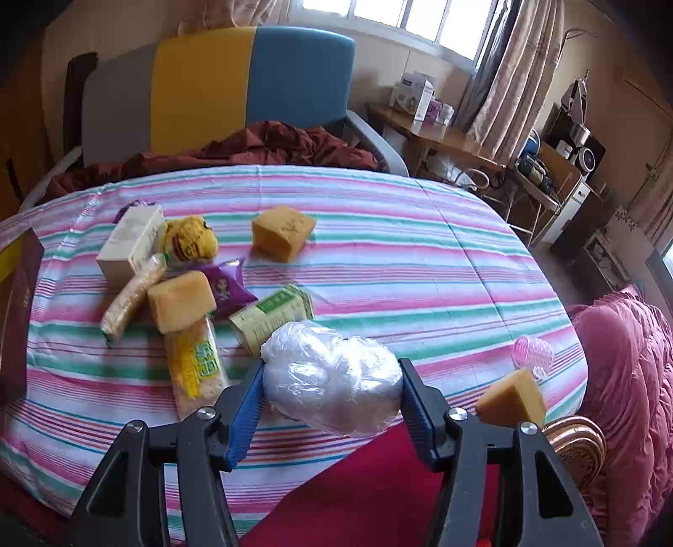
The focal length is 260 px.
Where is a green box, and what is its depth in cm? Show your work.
Position in the image: (274, 316)
Edges: (238, 339), (309, 294)
Size in the image = √((309 - 238)² + (339 - 294)²) = 84 px
Real size ≈ 7.8 cm
Distance from the camera = focal length × real size / size in the image = 260 × 7.8 / 84 = 24.1 cm
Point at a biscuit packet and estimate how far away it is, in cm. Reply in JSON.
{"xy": [195, 366], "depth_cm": 18.6}
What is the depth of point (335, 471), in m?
0.168
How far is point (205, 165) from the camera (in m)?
0.420
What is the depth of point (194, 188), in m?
0.366
